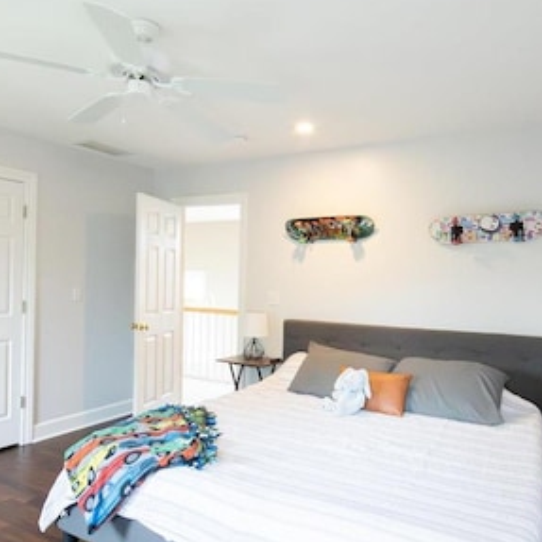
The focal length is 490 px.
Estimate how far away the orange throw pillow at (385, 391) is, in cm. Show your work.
Endpoints: (367, 378), (411, 378)
Physical size ≈ 26.7 cm
Apparent size = 411 - 367 = 44 px
Depth = focal length · physical size / apparent size = 490 · 26.7 / 44 = 297.3 cm
